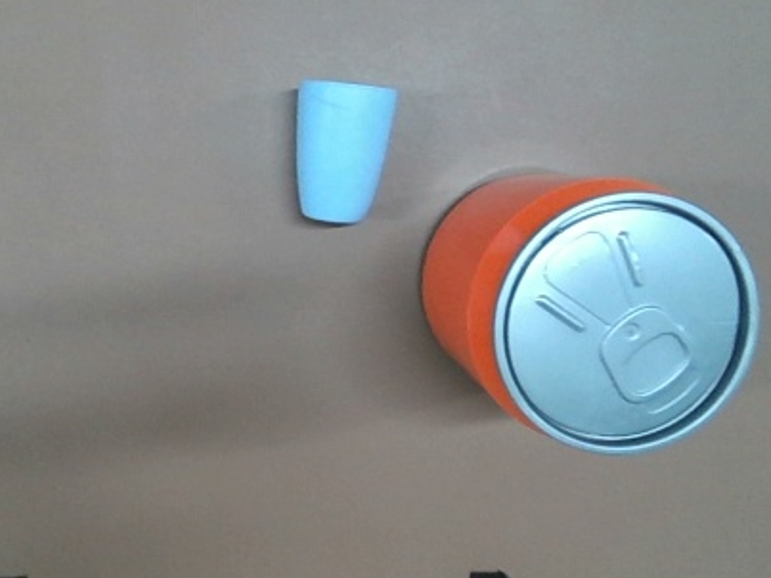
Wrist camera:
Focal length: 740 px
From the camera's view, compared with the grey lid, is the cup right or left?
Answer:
left
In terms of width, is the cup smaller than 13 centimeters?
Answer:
yes
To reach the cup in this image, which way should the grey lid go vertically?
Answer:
up
